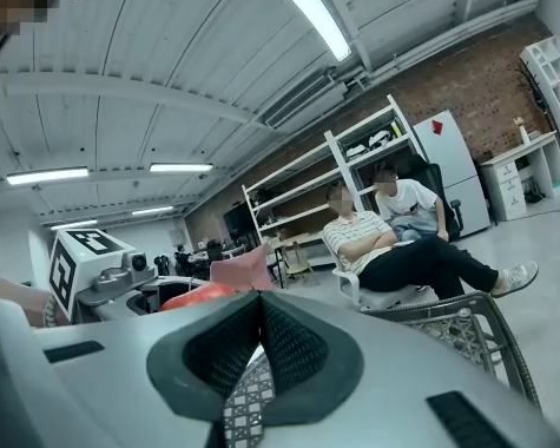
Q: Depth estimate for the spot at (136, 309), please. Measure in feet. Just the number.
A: 0.4
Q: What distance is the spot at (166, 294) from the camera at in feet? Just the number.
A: 0.6
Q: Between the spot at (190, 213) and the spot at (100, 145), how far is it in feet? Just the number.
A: 12.9
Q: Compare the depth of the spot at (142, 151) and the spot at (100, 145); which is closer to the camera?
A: spot at (100, 145)
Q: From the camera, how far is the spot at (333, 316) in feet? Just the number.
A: 0.3
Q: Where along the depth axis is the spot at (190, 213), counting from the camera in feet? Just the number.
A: 18.2
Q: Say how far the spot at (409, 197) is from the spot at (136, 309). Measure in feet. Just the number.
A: 6.0
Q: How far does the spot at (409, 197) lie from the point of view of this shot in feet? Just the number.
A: 4.6
